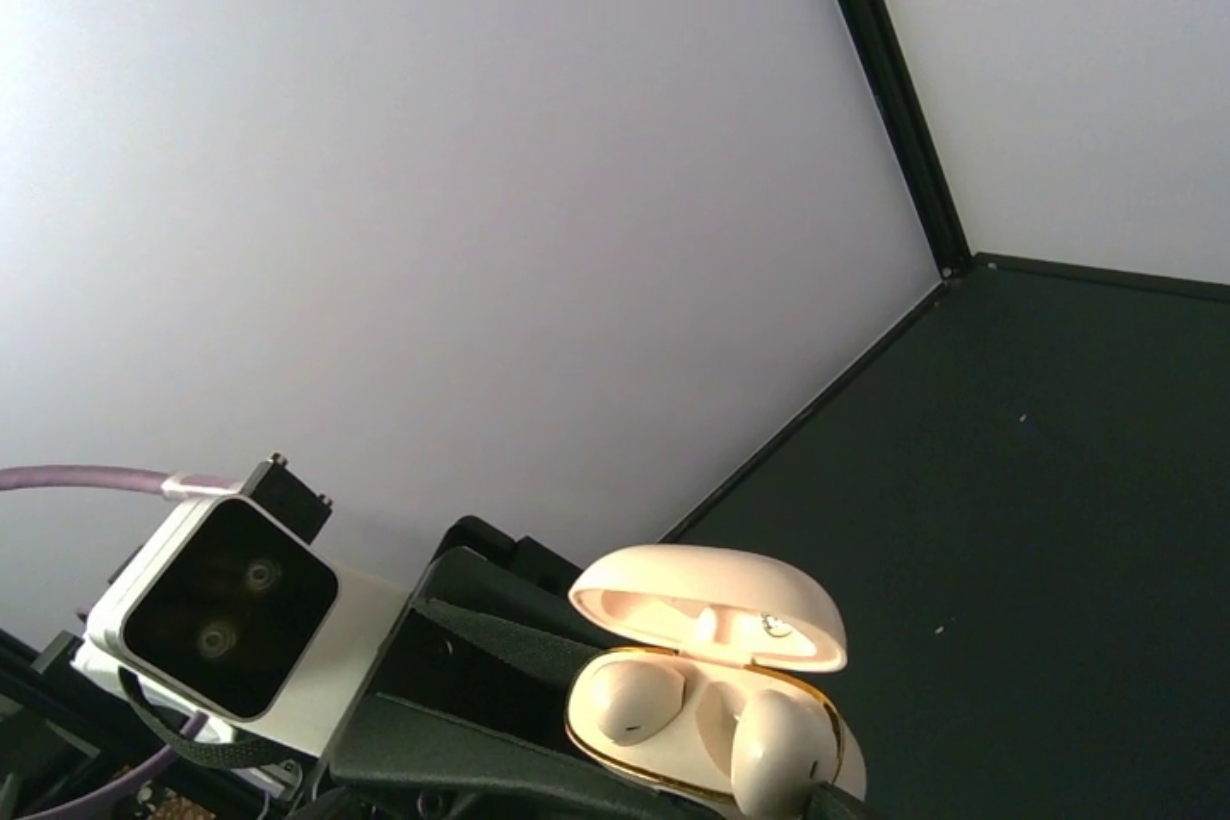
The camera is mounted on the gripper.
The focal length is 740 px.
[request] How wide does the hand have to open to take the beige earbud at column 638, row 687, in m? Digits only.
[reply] 0.016
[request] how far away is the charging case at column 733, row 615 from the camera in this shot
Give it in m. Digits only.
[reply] 0.136
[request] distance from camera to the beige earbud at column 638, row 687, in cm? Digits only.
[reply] 13.4
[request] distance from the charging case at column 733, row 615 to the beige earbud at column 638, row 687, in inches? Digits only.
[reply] 0.9
